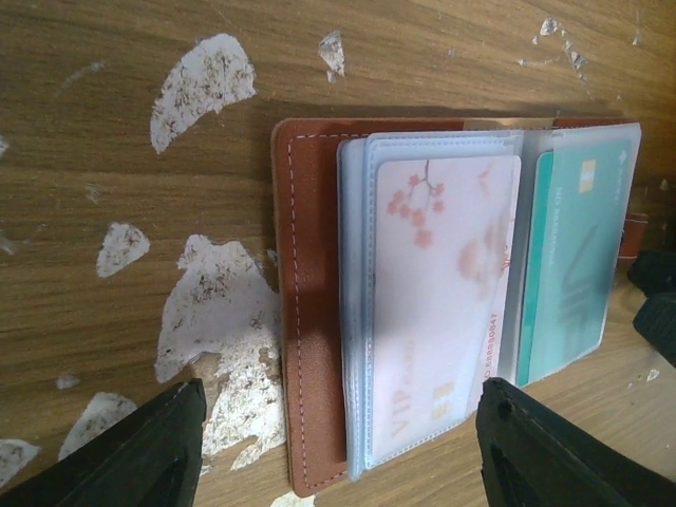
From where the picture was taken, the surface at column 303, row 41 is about 9.1 cm away.
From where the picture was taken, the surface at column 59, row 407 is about 8.2 cm away.
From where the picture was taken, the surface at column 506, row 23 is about 12.3 cm away.
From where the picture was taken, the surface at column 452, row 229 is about 11.4 cm away.
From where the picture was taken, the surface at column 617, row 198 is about 15.5 cm away.
